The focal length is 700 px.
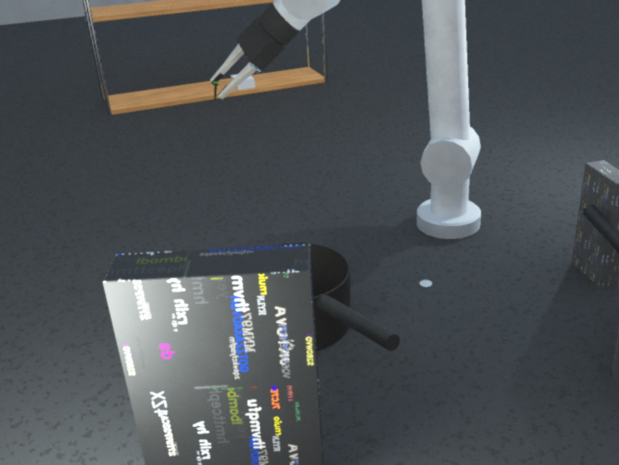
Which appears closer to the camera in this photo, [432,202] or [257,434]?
[257,434]

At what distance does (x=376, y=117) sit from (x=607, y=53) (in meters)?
1.028

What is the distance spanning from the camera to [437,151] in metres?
1.229

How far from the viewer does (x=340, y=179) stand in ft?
5.143

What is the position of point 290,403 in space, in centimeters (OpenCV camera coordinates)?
(-2.0, 18.1, 73.8)

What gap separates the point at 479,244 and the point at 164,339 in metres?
0.740

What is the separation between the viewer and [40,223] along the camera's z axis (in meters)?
1.453

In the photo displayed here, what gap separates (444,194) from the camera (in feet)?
4.198

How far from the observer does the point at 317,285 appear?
1.149 meters

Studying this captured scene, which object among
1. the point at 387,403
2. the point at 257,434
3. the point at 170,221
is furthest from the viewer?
the point at 170,221

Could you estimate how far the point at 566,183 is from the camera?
4.874ft

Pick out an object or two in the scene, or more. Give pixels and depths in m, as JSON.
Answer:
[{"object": "box", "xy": [615, 208], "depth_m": 1.058}]

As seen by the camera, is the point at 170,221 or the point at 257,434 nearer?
the point at 257,434

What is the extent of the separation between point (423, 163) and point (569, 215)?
1.107ft

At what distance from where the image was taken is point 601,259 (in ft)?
3.640

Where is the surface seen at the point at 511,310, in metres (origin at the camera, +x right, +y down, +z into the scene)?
(0.319, 0.123, 1.086)

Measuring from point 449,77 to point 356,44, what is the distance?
1570 mm

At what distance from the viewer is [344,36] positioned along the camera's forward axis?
2.810m
